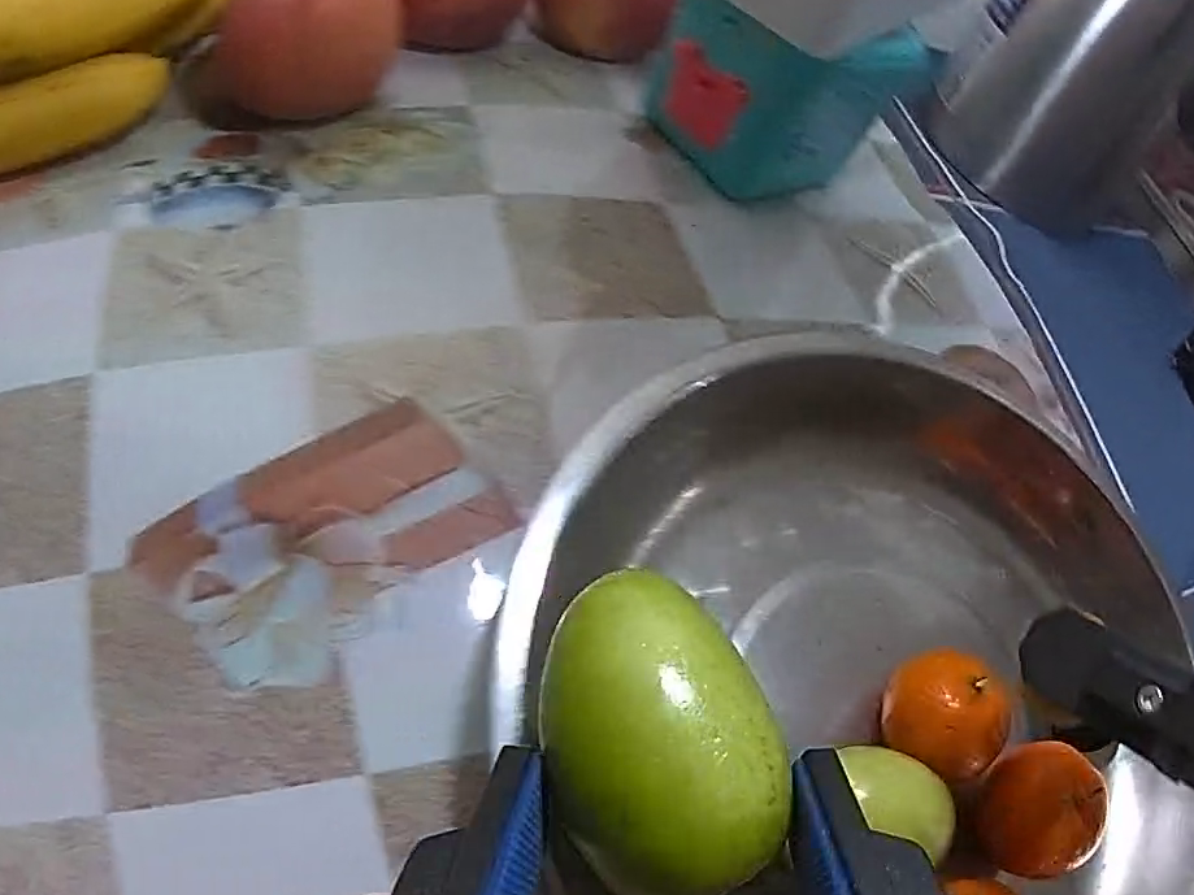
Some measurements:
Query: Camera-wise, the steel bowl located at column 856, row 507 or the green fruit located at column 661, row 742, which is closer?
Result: the green fruit
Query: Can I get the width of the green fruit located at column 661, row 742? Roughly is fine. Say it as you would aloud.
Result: thirty-five millimetres
